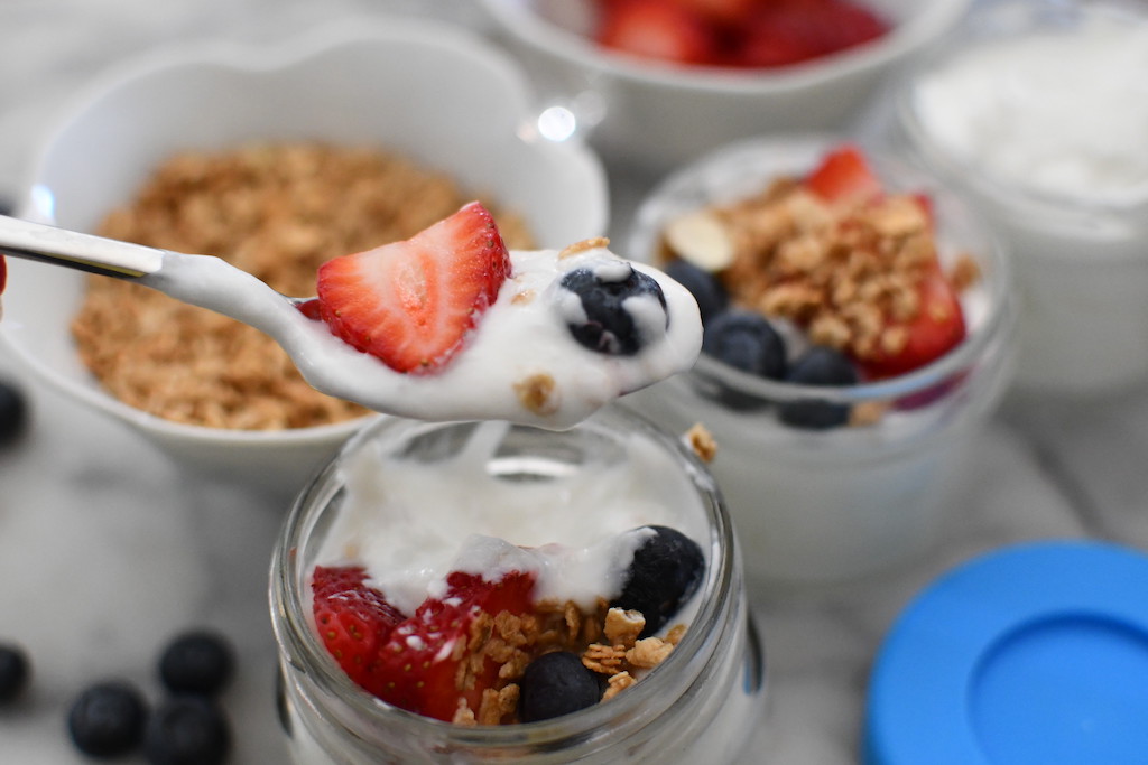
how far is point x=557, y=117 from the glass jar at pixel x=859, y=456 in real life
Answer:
0.107m
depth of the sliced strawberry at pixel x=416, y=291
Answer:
0.254m
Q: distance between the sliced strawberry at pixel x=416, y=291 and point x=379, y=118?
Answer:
0.148m
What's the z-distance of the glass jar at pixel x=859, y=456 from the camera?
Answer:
0.315m
